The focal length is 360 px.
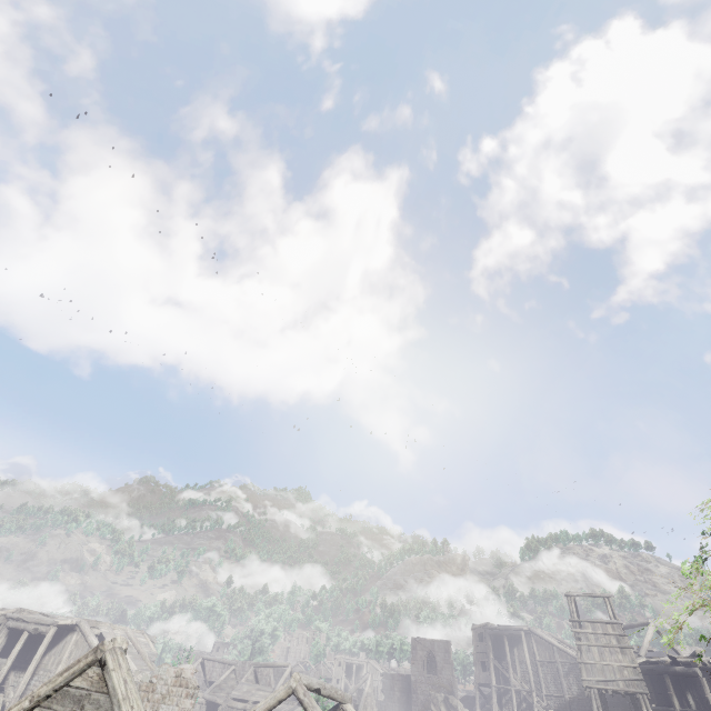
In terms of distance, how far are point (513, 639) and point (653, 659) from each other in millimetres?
19834

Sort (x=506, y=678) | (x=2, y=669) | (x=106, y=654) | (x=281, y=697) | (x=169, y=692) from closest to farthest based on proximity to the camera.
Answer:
(x=106, y=654) < (x=281, y=697) < (x=169, y=692) < (x=2, y=669) < (x=506, y=678)

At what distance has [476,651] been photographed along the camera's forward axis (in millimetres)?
44875

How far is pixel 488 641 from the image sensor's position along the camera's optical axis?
4441 centimetres

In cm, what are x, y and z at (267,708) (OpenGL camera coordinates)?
(-332, -1324, -1334)

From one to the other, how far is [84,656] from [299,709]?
124 feet

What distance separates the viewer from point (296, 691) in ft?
44.1

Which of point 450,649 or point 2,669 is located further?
point 450,649

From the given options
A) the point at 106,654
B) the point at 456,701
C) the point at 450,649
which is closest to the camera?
the point at 106,654

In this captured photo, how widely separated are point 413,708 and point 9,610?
52.4 meters

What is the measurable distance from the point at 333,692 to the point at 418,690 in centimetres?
5141

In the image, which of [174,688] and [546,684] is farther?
[546,684]

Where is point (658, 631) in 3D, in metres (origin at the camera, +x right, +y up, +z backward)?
(28.61, -26.09, -33.59)

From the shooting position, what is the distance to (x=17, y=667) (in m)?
27.2

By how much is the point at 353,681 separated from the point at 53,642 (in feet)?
223

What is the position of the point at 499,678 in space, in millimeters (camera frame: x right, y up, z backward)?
(17313, -38837, -42781)

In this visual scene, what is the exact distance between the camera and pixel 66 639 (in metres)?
27.7

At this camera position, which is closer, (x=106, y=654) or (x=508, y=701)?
(x=106, y=654)

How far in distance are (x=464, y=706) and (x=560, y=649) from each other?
18.4 m

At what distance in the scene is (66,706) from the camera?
7070 millimetres

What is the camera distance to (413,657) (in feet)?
181

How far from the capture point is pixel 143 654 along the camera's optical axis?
97.6 feet

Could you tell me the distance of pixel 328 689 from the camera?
1529 centimetres
